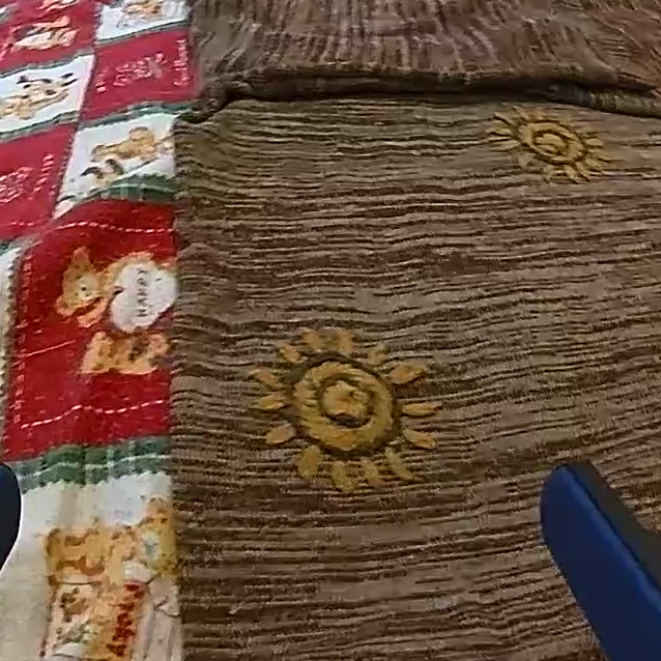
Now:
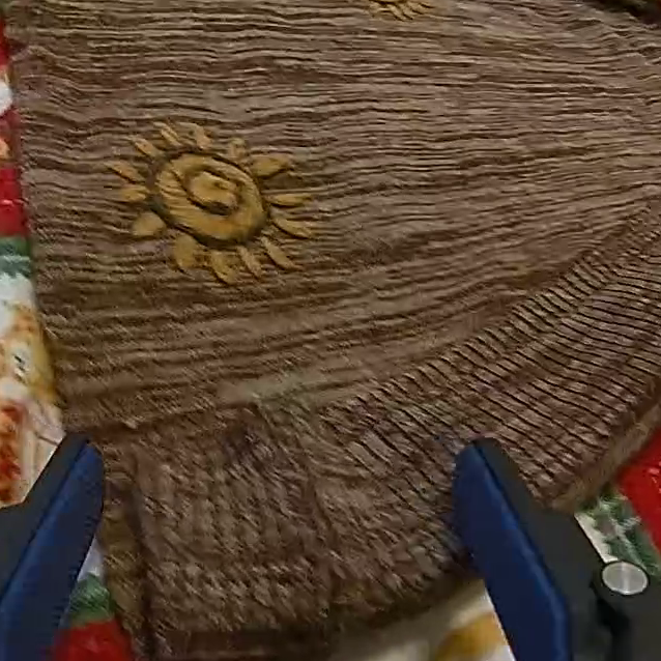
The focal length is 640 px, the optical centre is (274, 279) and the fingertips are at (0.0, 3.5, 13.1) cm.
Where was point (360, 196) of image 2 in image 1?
[494, 403]
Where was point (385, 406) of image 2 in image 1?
[472, 617]
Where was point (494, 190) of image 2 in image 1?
[644, 385]
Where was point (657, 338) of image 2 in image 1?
out of view
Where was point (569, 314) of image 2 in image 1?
out of view
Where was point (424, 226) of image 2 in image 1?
[555, 434]
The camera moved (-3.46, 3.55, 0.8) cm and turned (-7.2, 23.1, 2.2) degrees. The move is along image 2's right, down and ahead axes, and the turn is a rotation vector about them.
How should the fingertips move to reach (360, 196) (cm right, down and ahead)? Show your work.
Same point in image 1: (494, 403)
Lens distortion: too large to triangulate
Estimated depth: about 18.0 cm
Right of the camera = (x - centre x) * depth / focal length = (360 - 274) * 18.0 / 640 = 2.4 cm
Down from the camera = (y - centre y) * depth / focal length = (196 - 279) * 18.0 / 640 = -2.3 cm
Offset = (right, down, depth) - fingertips = (2.4, -2.3, 18.0) - (0.0, 3.5, 13.1) = (2.4, -5.8, 4.9) cm
Is that point where the fingertips would close? no
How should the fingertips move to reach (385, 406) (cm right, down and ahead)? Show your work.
Same point in image 1: (472, 617)
Lens distortion: too large to triangulate
Estimated depth: about 14.2 cm
Right of the camera = (x - centre x) * depth / focal length = (385 - 274) * 14.2 / 640 = 2.5 cm
Down from the camera = (y - centre y) * depth / focal length = (406 - 279) * 14.2 / 640 = 2.8 cm
Offset = (right, down, depth) - fingertips = (2.5, 2.8, 14.2) - (0.0, 3.5, 13.1) = (2.5, -0.7, 1.1) cm
Is that point where the fingertips would close? maybe
